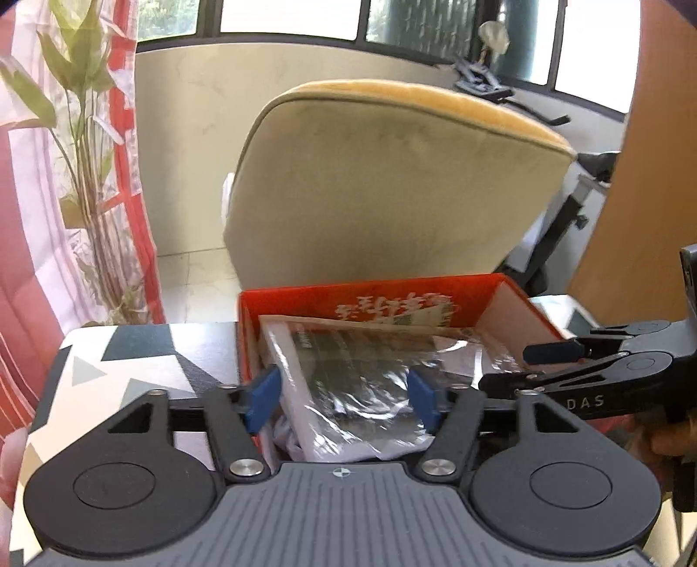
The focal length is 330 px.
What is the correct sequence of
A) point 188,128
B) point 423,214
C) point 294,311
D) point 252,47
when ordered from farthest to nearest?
point 188,128, point 252,47, point 423,214, point 294,311

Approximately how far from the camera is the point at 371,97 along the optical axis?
22.7 centimetres

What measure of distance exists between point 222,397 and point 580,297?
0.779 meters

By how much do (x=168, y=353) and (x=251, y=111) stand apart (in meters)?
1.248

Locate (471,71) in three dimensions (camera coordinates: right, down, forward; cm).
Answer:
(56.8, -98.5, 111.0)

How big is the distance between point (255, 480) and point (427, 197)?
314 millimetres

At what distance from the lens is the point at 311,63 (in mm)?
1182

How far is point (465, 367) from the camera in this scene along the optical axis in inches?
11.66

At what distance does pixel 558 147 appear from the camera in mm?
288

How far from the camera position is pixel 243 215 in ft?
1.148

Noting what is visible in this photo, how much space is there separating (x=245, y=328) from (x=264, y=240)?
0.142m

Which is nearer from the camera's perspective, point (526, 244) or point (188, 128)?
point (526, 244)

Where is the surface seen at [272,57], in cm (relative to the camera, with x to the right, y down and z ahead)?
(-30.6, -102.4, 111.0)

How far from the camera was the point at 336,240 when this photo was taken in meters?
0.354

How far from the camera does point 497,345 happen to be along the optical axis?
34.9cm

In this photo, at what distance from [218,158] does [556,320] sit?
1425mm

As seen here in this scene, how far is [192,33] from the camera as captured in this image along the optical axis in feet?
3.275

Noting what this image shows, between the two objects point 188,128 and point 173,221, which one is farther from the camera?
point 173,221

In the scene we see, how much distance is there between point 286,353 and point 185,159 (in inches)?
54.40

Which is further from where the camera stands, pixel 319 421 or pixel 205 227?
pixel 205 227

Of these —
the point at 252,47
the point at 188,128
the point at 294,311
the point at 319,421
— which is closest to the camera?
the point at 319,421

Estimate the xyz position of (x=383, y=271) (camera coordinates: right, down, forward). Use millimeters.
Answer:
(50, -29, 404)

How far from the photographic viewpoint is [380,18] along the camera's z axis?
4.013ft
